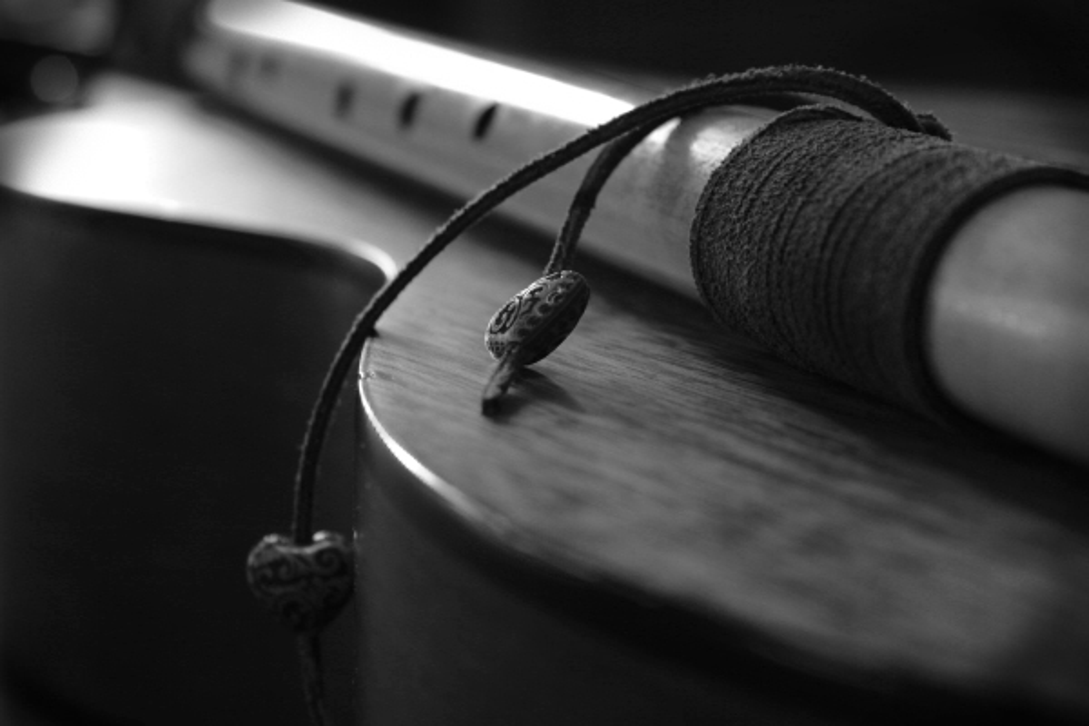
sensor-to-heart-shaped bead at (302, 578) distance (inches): 7.5
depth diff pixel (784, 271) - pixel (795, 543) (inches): 1.1
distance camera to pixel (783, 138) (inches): 7.6
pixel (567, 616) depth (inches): 5.9
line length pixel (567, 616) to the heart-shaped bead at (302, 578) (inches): 1.9
